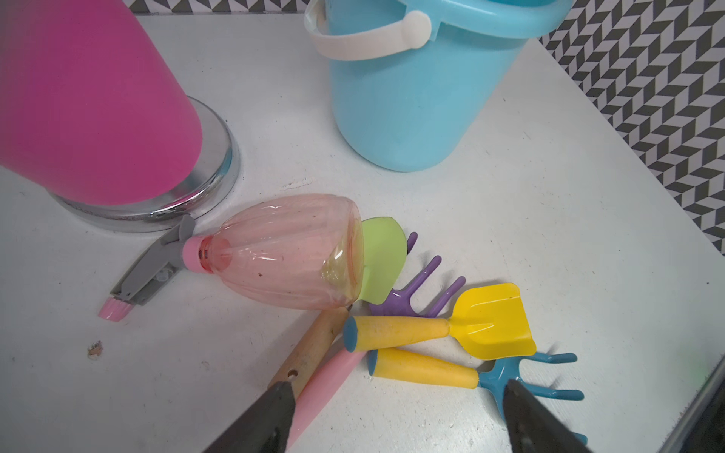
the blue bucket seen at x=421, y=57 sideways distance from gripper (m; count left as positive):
-0.03
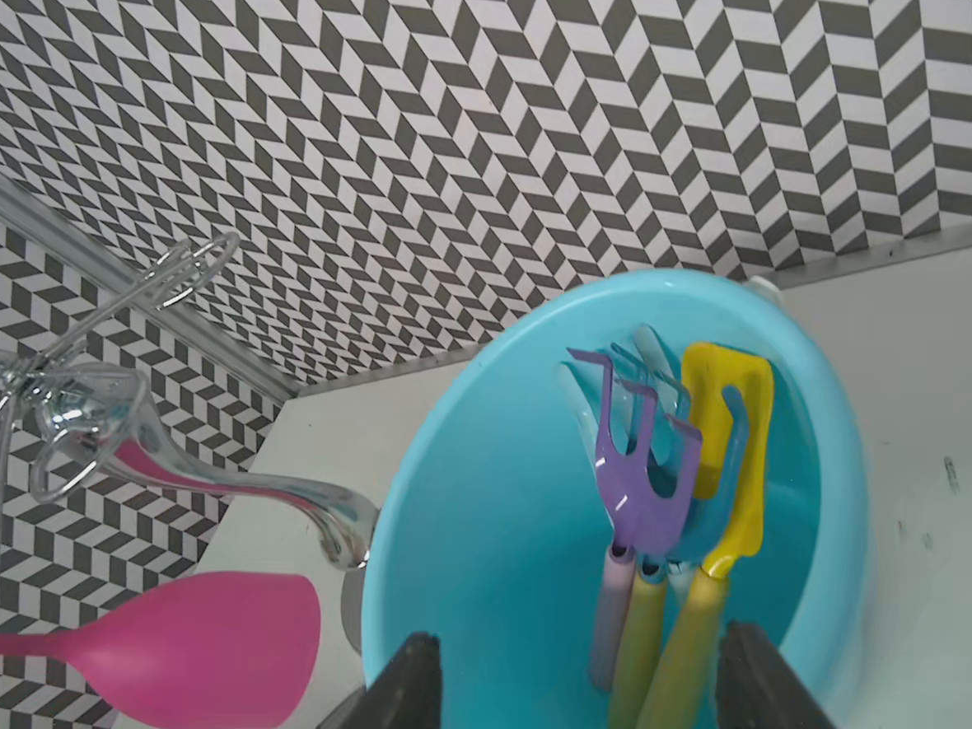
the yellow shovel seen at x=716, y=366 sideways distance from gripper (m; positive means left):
-0.07
